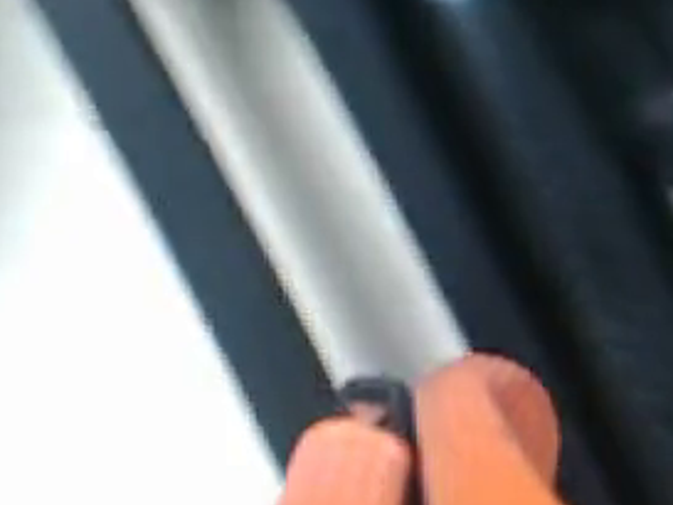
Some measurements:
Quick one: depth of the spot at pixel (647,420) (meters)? 0.177 m.
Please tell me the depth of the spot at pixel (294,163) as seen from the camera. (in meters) 0.199 m.
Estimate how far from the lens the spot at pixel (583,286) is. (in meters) 0.176 m.
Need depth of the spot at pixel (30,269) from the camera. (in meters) 0.231 m.
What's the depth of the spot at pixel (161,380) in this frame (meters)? 0.230 m.
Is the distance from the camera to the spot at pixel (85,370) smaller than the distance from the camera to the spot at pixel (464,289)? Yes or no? No.
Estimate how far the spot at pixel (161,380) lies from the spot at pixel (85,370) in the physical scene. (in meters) 0.015 m.
